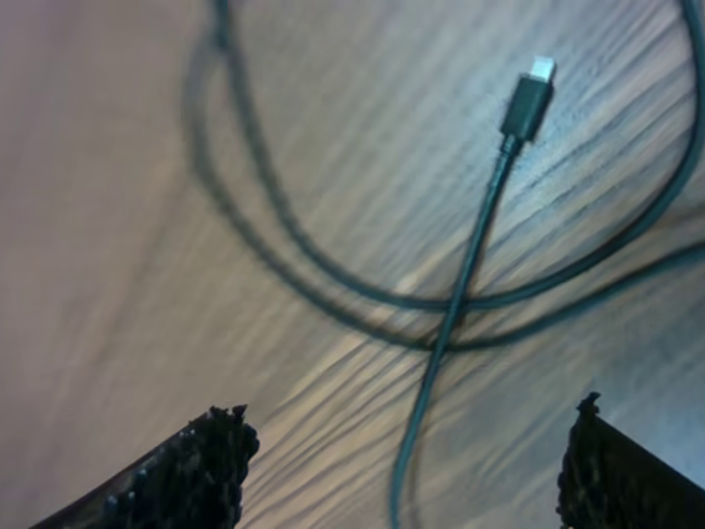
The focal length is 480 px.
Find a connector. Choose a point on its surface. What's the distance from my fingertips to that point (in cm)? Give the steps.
Where the fingertips would meet: pixel (410, 437), depth ≈ 9.5 cm
Connector: pixel (530, 97), depth ≈ 15.9 cm
Ahead = object depth - fingertip depth = 15.9 - 9.5 = 6.4 cm
Right of the fingertips ≈ 4.0 cm
Down from the fingertips ≈ -9.0 cm
Total distance = √(ahead² + right² + down²) = √(6.4² + 4.0² + (-9.0)²) = 11.7 cm
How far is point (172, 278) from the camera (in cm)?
23.1
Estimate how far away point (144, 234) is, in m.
0.233
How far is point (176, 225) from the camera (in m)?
0.225
